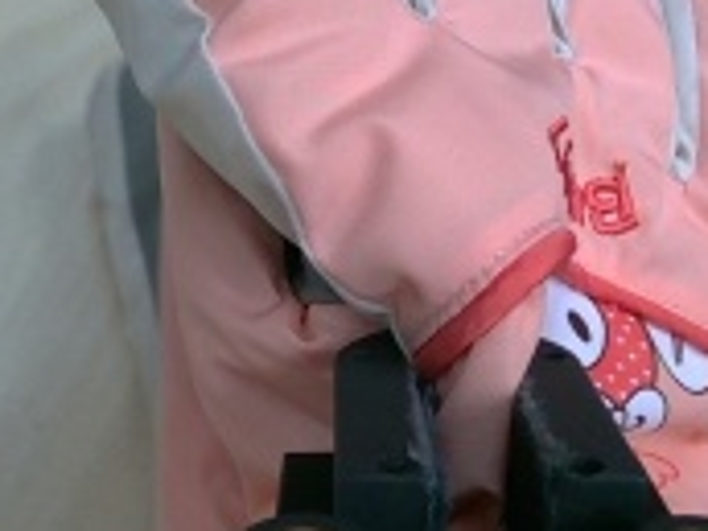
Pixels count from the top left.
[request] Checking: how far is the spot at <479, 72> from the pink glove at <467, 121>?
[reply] Best guess: 0.009 m.
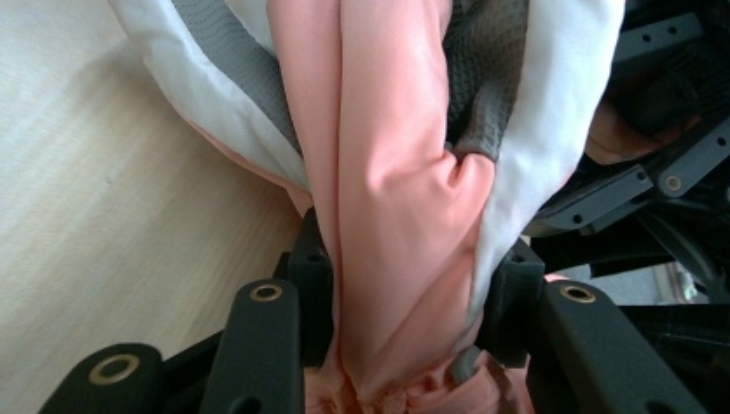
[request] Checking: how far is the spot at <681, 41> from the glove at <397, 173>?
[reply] Best guess: 0.143 m.
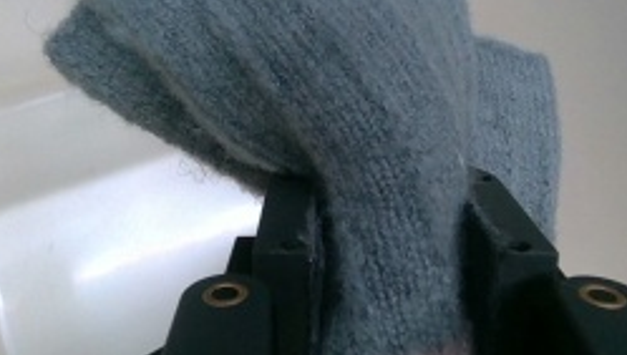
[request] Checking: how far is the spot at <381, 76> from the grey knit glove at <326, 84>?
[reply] Best guess: 0.009 m.
